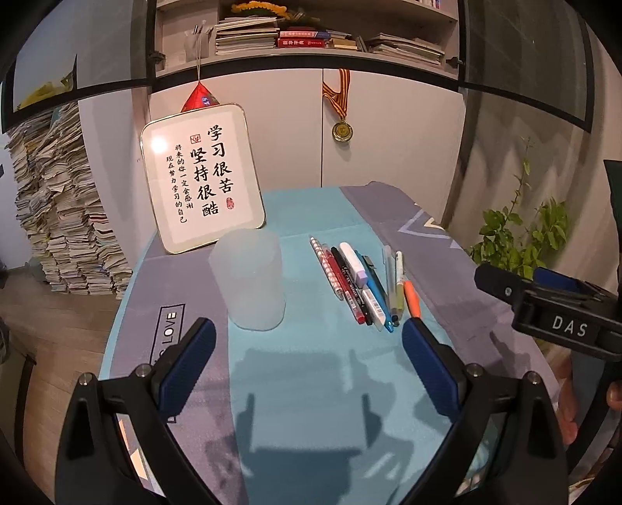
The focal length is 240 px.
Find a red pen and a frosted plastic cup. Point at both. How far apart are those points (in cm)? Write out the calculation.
Red pen: at (357, 312), depth ≈ 27.7 cm
Frosted plastic cup: at (245, 260), depth ≈ 25.2 cm
Offset across the image ≈ 14.2 cm
Depth offset = 27.7 − 25.2 = 2.5 cm
Distance = √(offset across the image² + depth offset²) = √(14.2² + 2.5²) = 14.4 cm
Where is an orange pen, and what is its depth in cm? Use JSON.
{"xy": [411, 295], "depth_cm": 29.2}
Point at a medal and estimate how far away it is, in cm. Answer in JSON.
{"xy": [342, 130], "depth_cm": 64.1}
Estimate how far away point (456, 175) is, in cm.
81.1
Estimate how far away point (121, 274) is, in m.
0.851
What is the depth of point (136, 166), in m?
0.535
